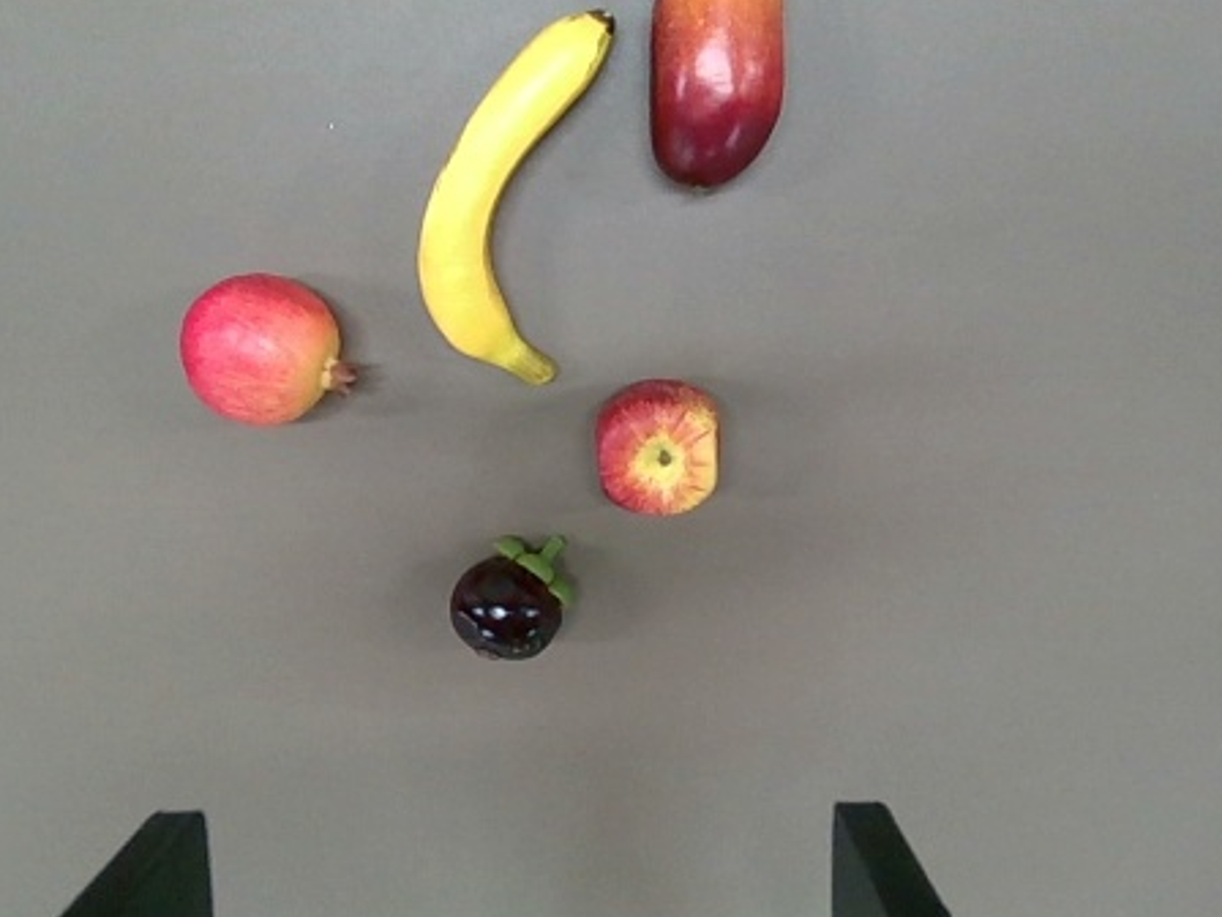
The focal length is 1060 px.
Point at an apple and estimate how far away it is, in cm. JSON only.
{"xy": [656, 435], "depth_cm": 52.8}
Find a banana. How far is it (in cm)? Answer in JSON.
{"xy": [560, 64], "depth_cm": 50.4}
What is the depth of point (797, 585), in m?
0.616
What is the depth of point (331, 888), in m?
0.683
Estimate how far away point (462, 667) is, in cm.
63.6
